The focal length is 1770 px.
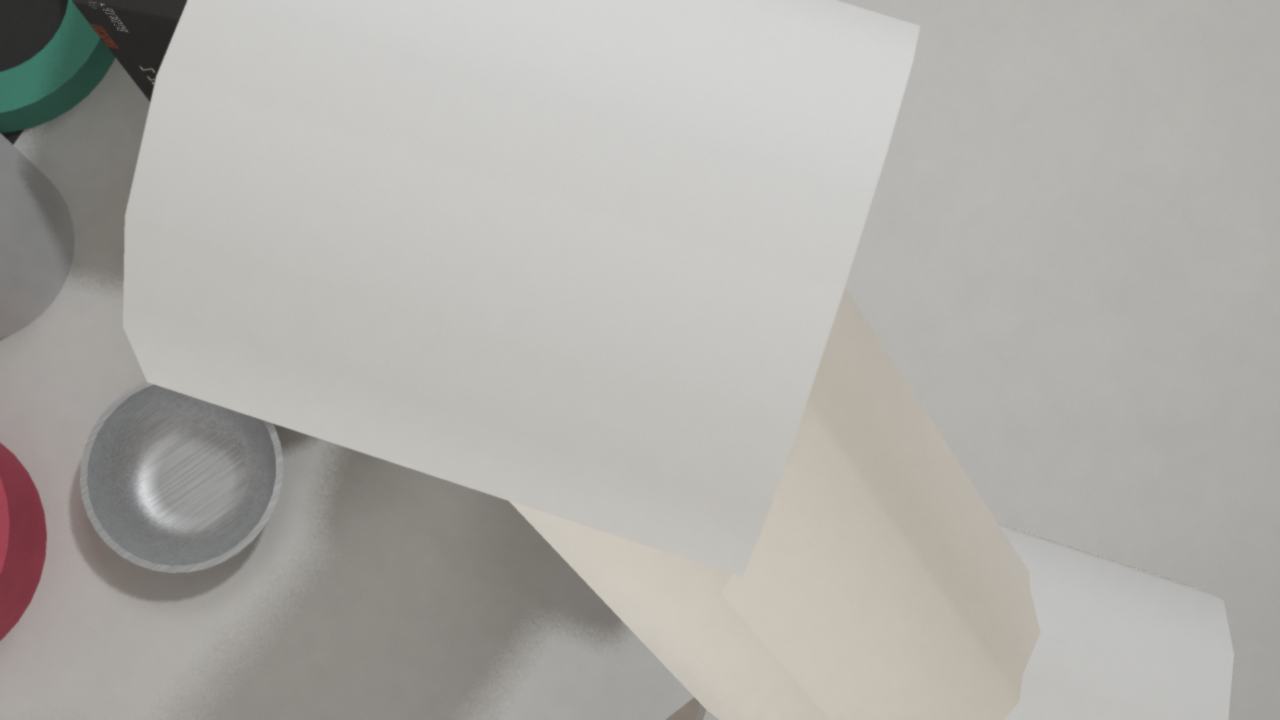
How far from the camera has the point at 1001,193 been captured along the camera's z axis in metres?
0.814

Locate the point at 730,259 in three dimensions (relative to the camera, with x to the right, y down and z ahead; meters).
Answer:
(0.014, -0.016, 0.283)

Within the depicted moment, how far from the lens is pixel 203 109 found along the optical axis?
0.947 ft

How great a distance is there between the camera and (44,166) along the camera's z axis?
2.673ft

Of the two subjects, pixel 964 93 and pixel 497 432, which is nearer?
pixel 497 432

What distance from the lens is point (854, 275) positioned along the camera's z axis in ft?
2.643

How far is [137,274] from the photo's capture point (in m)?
0.301

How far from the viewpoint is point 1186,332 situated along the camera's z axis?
0.801 meters

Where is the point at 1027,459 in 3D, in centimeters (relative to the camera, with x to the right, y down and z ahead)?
(17.2, 4.4, 78.9)

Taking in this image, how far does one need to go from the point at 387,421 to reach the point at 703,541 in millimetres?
60

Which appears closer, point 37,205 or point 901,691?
point 901,691

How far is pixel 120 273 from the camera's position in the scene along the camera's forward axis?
31.67 inches

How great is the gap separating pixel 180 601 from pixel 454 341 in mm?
522

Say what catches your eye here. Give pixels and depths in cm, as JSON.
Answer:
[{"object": "bowl", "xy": [179, 479], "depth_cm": 78.1}]

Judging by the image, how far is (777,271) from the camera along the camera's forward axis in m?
0.282

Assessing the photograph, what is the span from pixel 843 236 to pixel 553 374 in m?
0.053

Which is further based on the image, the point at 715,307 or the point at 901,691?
the point at 901,691

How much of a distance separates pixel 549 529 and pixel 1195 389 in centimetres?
51.1
